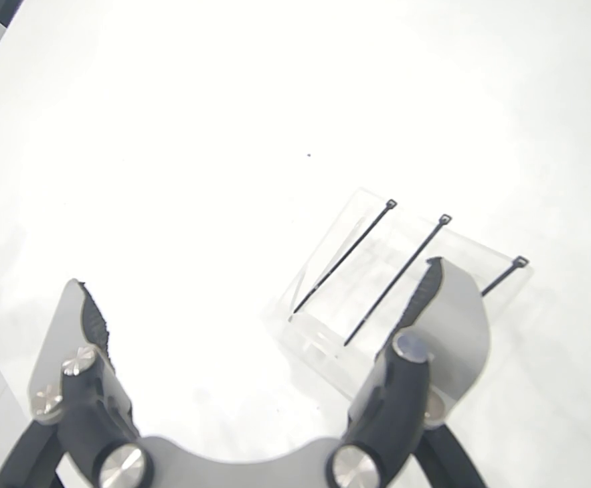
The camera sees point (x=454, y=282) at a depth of 9 cm.
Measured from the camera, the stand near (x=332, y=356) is 20 cm away.
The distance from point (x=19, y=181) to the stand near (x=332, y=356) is 45 cm.
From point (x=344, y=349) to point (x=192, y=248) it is 15 cm.
